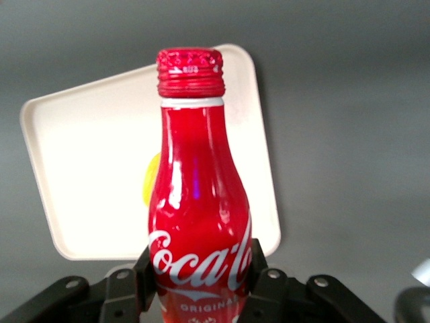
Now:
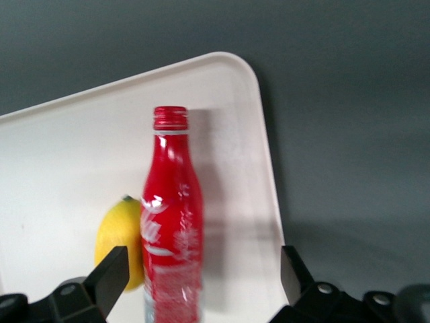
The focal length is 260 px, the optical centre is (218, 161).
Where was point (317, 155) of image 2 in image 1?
[296, 118]
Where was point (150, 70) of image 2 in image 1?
hidden
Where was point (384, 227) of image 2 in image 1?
[342, 169]
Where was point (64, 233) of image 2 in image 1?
[105, 183]
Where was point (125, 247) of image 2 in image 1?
on the gripper
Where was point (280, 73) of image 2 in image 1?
[271, 58]
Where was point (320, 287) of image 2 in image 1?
on the gripper
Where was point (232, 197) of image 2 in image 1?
[235, 150]
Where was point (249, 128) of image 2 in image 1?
[248, 99]
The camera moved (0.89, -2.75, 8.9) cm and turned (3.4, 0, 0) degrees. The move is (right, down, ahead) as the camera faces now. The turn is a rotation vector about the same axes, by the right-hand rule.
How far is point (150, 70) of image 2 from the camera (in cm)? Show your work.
Match in image 1: hidden, so can't triangulate
Depth ≈ 24.4 cm
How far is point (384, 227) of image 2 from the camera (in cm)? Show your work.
Match in image 1: (342, 169)
Lens distortion: small
With the camera's turn undone = (342, 169) rotated by (-3.4, 0, 0) degrees = (342, 184)
Disparity in y = 184 - 227 = -43 px
Pixels from centre = 184 - 161 = 23 px
Depth = (focal length * move down - pixels from centre * move ahead) / disparity = (260 * (-2.75) - 23 * 8.9) / (-43) = (-715 - 204.7) / (-43) = -919.7 / (-43) = 21.4 cm
